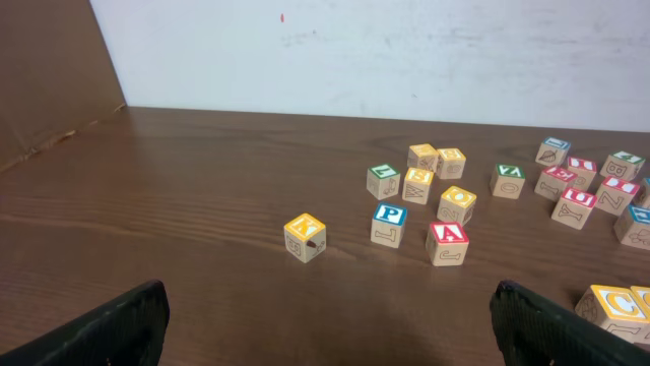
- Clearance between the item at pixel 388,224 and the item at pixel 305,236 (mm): 47
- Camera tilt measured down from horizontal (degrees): 34
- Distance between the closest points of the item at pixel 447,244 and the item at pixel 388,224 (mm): 22
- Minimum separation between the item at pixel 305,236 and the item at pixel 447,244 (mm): 96
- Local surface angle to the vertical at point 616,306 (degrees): 89
